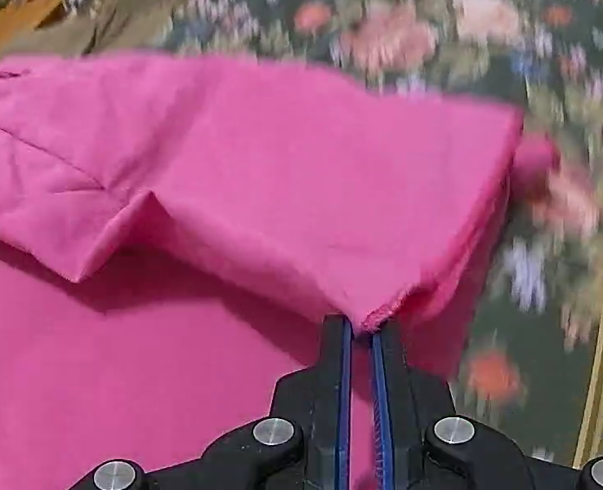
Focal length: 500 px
Could you estimate how far point (174, 285) is from the camera? A rough figure will do. Approx. 20 cm.
Which is more close to camera, point (510, 27) or point (392, 106)? Point (392, 106).
Please report the distance between the lens and point (475, 196). A rough figure will do. Approx. 18 cm.
From the camera, how far is point (289, 20)? A rough figure will do. Approx. 35 cm.
Give me the range from the camera to point (480, 1). A rough figure will do. Approx. 32 cm.
